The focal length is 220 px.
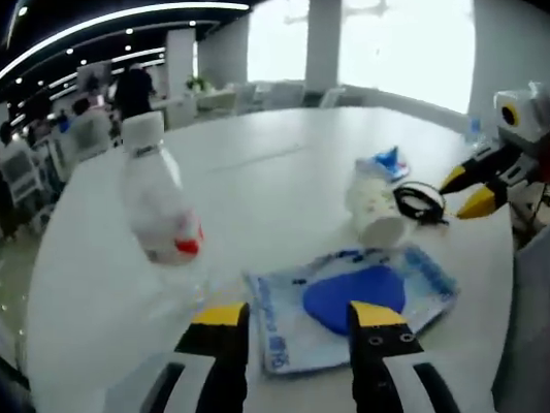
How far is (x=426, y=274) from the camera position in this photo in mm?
197

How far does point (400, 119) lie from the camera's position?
1280 mm

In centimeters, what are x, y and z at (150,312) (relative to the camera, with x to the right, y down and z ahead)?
(-13.3, 10.7, 18.1)

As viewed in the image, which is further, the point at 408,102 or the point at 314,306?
the point at 408,102

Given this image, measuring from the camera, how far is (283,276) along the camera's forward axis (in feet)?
0.72

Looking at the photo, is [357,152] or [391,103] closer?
[357,152]

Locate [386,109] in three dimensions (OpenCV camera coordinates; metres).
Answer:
(1.010, -0.910, 1.700)

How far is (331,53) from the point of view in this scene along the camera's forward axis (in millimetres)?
2424

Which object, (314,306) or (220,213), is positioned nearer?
(314,306)

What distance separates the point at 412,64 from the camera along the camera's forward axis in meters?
1.69

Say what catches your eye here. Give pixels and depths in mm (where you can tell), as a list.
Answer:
- red label (188, 246): 157 mm
- coiled black cable (419, 199)
- small blue packet (386, 163)
- printed paper cup (376, 202): 236 mm
- white table (257, 177): 432 mm

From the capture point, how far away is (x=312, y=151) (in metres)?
0.57

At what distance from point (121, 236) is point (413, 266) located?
1.343 ft

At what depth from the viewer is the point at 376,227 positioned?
0.23 meters

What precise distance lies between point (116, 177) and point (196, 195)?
0.32 meters

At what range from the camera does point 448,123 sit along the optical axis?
1637 millimetres

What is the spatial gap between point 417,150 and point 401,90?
76.68 inches

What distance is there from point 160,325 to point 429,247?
13.67 inches
